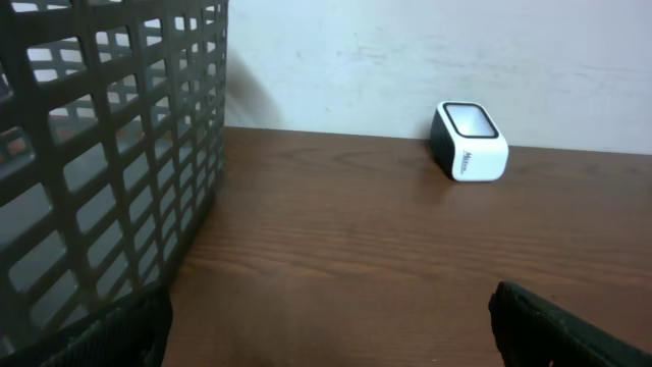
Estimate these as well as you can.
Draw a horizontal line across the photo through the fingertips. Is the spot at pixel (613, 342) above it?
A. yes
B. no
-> B.
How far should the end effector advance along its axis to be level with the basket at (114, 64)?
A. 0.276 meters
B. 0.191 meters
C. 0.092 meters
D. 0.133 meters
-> C.
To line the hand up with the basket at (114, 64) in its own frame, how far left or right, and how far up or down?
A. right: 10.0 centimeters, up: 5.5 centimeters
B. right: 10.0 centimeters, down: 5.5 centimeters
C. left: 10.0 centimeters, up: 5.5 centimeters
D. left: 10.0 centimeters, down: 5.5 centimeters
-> C.
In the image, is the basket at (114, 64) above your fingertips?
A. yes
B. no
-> A.
